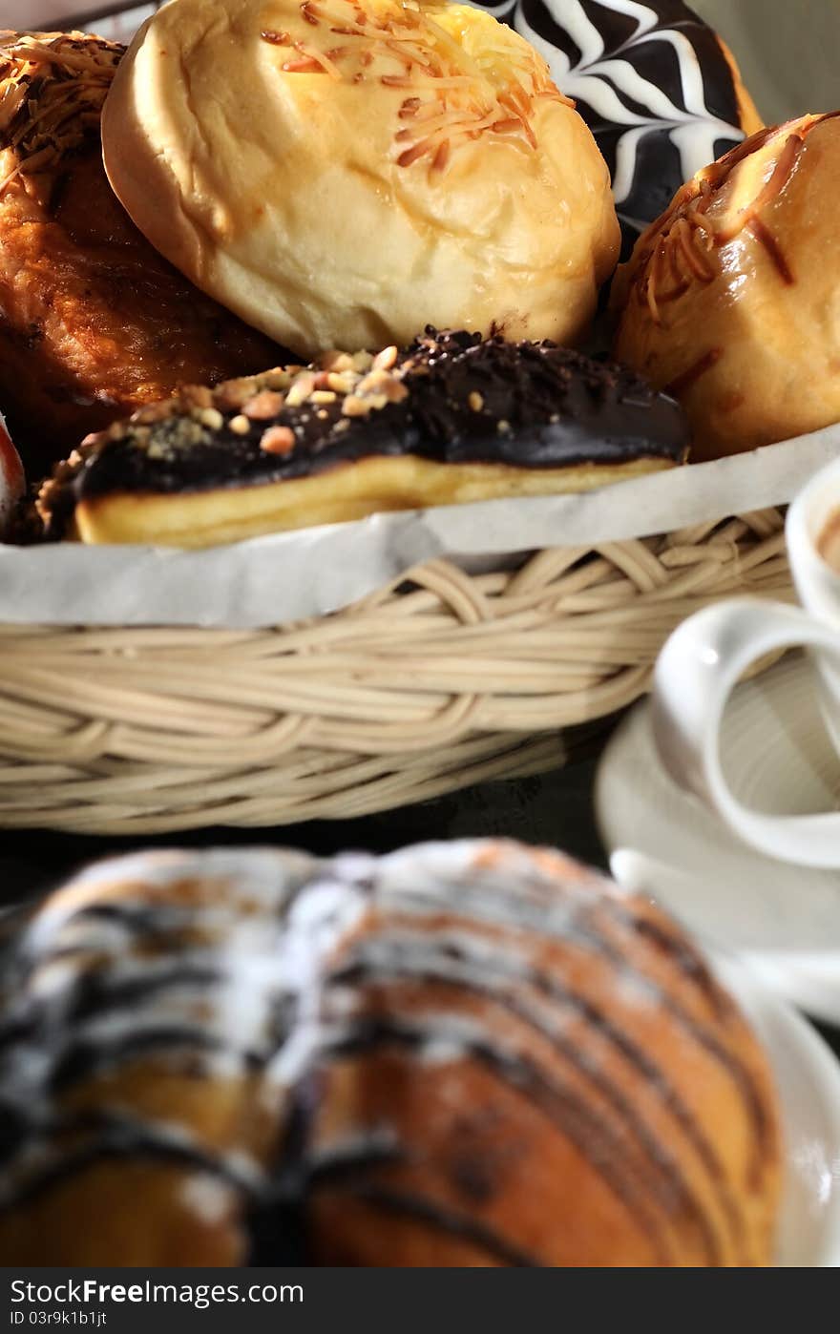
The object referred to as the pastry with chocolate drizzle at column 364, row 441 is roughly 12.5 cm long.
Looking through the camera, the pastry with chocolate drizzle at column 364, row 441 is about 36.5 cm away.
